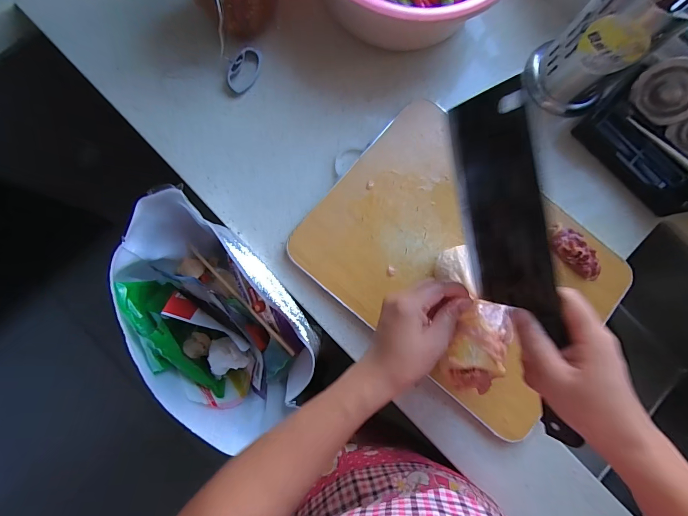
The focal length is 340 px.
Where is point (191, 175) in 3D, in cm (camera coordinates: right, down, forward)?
(-20.5, -11.2, 45.7)

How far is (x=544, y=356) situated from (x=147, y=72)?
584 mm

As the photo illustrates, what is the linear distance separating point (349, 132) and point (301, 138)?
6.7 centimetres

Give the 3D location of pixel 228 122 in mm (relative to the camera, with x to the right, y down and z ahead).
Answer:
(-161, -189, 472)

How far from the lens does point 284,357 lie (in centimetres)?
47.7

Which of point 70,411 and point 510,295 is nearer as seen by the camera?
point 510,295

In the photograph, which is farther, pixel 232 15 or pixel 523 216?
pixel 232 15

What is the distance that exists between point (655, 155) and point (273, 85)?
21.69 inches

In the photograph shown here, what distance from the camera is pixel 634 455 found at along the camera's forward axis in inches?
8.99

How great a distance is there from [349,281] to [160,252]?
262mm

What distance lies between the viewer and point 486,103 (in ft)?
0.876

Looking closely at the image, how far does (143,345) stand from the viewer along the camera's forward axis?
1.340ft

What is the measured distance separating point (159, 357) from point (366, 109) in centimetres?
42.8

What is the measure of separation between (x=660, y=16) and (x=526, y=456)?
0.527 metres

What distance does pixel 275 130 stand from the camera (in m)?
0.474

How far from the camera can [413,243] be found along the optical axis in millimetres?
450

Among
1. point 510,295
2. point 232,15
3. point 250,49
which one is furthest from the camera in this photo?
point 250,49

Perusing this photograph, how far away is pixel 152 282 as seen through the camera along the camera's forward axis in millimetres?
470

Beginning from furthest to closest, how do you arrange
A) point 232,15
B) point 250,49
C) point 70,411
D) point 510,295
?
point 70,411, point 250,49, point 232,15, point 510,295

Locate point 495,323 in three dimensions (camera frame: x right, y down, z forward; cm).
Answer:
(14.8, 6.4, 33.1)

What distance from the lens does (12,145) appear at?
0.777m

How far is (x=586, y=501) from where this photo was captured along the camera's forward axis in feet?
1.431

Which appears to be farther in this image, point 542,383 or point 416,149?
point 416,149
